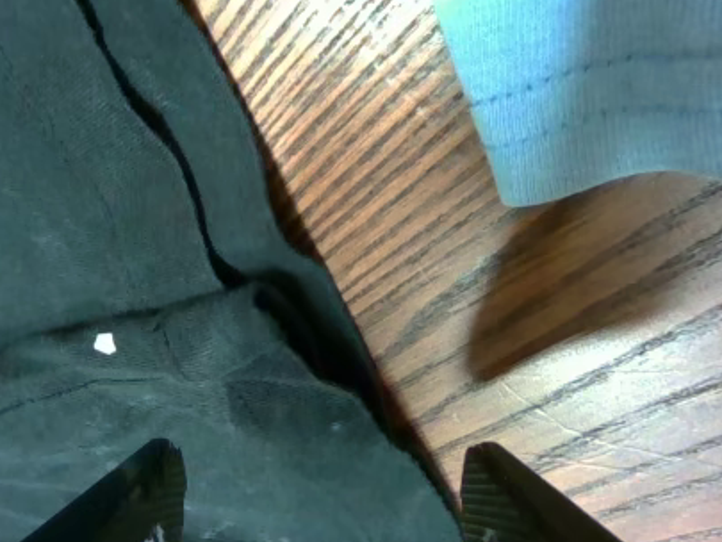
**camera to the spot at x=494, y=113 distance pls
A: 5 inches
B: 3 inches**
B

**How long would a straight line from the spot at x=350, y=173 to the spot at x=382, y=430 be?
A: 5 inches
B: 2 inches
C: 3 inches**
B

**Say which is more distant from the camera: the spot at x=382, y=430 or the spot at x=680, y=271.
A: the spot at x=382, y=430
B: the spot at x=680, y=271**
A

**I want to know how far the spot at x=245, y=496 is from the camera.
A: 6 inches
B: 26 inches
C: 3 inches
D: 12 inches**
A

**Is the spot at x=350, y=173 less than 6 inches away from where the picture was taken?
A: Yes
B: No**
A

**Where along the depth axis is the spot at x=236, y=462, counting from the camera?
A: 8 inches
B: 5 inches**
B

